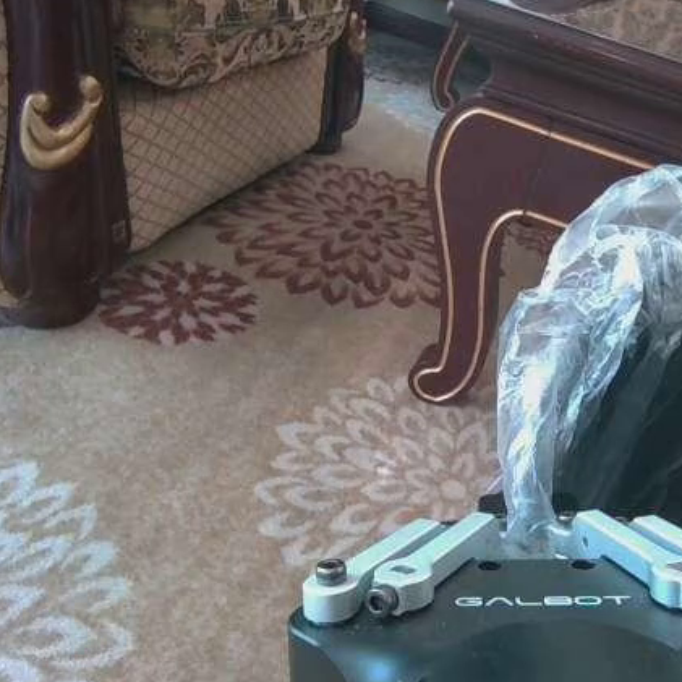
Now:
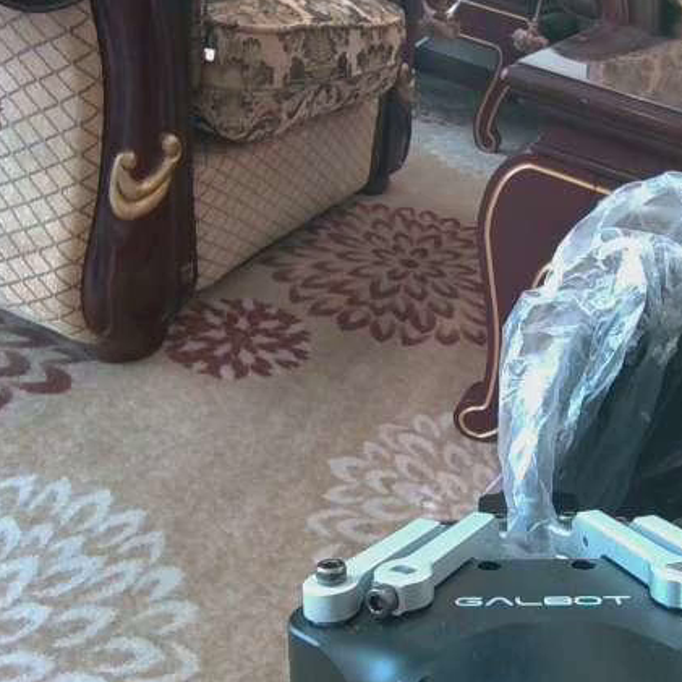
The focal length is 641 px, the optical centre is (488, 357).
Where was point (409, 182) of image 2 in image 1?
[362, 141]
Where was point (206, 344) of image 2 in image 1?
[143, 308]
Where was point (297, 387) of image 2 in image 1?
[243, 352]
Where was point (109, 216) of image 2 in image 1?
[22, 165]
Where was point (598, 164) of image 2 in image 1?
[553, 108]
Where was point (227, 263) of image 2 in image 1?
[164, 222]
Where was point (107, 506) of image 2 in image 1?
[32, 479]
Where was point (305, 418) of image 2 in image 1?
[251, 384]
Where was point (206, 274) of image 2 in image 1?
[141, 234]
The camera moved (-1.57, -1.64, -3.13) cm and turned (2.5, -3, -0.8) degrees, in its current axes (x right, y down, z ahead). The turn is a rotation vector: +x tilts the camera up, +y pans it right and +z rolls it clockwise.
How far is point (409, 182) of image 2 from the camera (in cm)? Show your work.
Same point in image 1: (362, 141)
Lens distortion: small
Corrected for the turn = (362, 141) rotated by (-2.5, 3, 0.8) degrees = (401, 172)
Parallax in y = 172 − 182 = -10 px
Pixels from centre = 172 − 357 = -185 px
Depth = (focal length × move down − pixels from centre × move ahead) / parallax = (641 × (-1.64) − (-185) × (-3.13)) / (-10) = (-1051.24 − 579.05) / (-10) = -1630.29 / (-10) = 163.0 cm
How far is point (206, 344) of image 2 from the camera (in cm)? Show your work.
Same point in image 1: (143, 308)
Lens distortion: small
Corrected for the turn = (143, 308) rotated by (-2.5, 3, 0.8) degrees = (186, 333)
Parallax in x = 186 − 206 = -20 px
Pixels from centre = 186 − 488 = -302 px
Depth = (focal length × move right − pixels from centre × move ahead) / parallax = (641 × (-1.57) − (-302) × (-3.13)) / (-20) = (-1006.37 − 945.26) / (-20) = -1951.63 / (-20) = 97.6 cm
